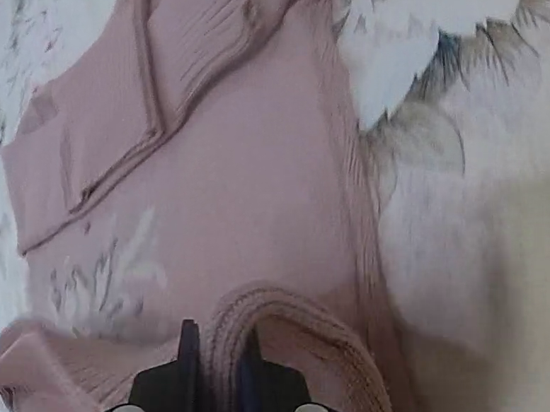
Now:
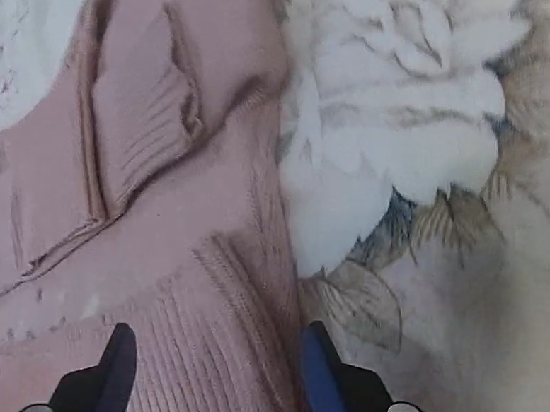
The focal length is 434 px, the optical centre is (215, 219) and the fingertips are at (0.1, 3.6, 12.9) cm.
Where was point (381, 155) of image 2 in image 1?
[426, 11]
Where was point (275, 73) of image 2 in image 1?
out of view
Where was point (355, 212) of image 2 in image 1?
[409, 60]
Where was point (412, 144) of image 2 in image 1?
out of view
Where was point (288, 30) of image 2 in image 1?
out of view
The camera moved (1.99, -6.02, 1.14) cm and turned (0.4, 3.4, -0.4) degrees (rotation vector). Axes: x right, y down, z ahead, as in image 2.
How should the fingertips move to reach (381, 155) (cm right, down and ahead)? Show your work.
In image 1: (426, 11)
Lens distortion: too large to triangulate
Depth ≈ 14.0 cm
Right of the camera ≈ 5.7 cm
Down from the camera ≈ -2.2 cm
Offset = (right, down, depth) - fingertips = (5.7, -2.2, 14.0) - (0.1, 3.6, 12.9) = (5.6, -5.8, 1.1) cm
Would closing now pinch that exact spot? no
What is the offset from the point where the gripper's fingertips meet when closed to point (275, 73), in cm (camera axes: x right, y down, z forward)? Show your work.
In image 1: out of view, so can't triangulate
Depth ≈ 17.8 cm
Right of the camera ≈ 2.5 cm
Down from the camera ≈ -6.3 cm
Offset = (right, down, depth) - fingertips = (2.5, -6.3, 17.8) - (0.1, 3.6, 12.9) = (2.4, -9.9, 4.9) cm
Would closing now pinch that exact spot? no
